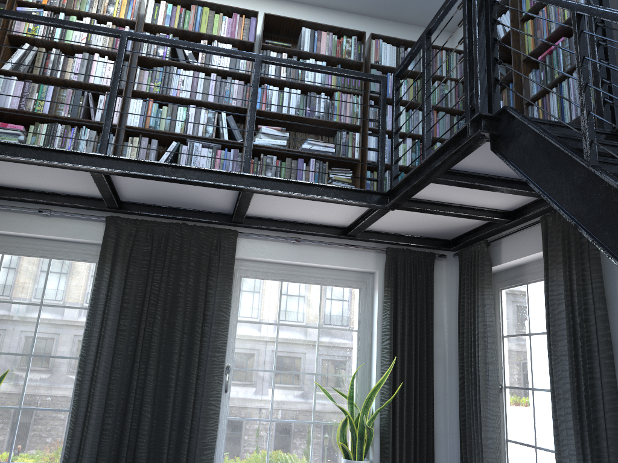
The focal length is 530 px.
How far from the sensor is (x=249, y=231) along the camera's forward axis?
4081 millimetres

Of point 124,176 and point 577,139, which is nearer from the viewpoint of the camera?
point 577,139

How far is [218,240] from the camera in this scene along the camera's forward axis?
3.93 meters

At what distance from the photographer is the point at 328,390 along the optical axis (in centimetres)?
403

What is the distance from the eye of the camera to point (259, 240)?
13.4ft

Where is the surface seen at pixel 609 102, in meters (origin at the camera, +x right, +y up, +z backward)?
(1.38, 0.49, -2.45)

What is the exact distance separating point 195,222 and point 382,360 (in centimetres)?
174

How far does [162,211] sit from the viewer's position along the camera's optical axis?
3.93m

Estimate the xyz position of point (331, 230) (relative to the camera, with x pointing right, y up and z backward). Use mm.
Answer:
(172, -160, -4165)

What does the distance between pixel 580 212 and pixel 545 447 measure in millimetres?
2155

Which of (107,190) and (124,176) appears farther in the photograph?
(107,190)

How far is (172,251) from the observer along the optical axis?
12.5 ft

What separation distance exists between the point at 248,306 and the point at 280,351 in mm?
410

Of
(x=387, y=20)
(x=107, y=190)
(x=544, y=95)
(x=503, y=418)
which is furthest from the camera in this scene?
(x=387, y=20)

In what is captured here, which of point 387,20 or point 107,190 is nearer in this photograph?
point 107,190

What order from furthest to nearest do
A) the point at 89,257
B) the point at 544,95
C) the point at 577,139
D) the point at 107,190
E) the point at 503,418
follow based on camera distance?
the point at 89,257, the point at 503,418, the point at 107,190, the point at 544,95, the point at 577,139

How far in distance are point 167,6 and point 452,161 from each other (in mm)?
2745

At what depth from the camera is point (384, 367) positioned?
12.9ft

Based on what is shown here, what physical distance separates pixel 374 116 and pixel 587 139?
2.63 meters

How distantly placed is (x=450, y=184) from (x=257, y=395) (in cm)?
213

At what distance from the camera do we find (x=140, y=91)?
153 inches

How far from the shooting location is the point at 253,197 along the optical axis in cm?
359

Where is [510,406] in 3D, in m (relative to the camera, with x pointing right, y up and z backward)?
(1.37, -1.34, -3.65)
